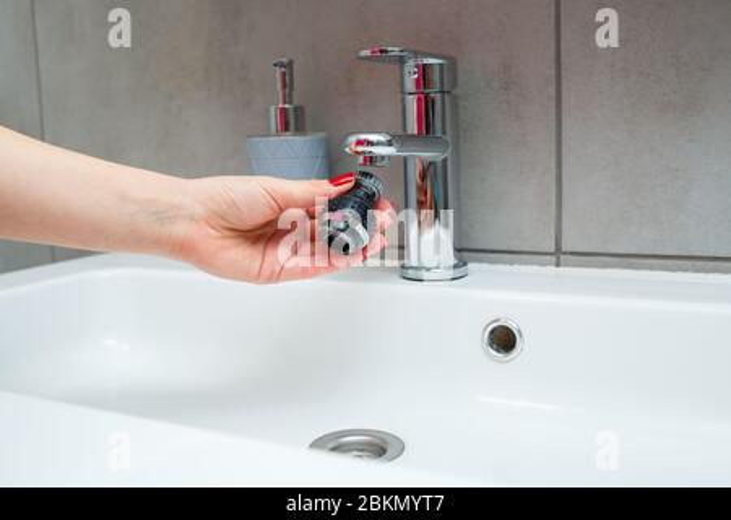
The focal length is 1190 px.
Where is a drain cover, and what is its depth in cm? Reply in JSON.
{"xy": [361, 444], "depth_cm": 84.9}
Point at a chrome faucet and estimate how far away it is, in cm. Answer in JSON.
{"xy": [421, 160], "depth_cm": 89.0}
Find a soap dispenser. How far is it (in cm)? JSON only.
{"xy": [288, 137], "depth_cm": 95.1}
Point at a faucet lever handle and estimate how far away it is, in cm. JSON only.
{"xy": [416, 69], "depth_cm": 87.3}
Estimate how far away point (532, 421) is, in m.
0.852
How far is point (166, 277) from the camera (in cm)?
98.4
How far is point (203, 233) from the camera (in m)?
0.812
